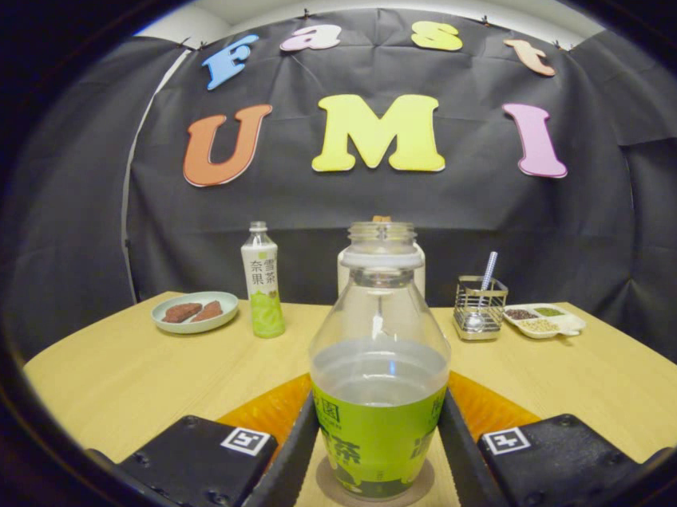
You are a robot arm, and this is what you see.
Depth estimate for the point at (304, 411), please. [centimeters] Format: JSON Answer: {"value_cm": 9.4}
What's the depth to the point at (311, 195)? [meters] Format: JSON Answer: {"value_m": 0.638}
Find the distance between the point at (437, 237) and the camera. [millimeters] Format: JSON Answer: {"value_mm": 592}
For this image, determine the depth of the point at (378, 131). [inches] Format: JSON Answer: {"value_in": 24.0}
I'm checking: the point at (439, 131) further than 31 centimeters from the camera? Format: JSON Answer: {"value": true}
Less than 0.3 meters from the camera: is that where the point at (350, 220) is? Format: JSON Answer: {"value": false}
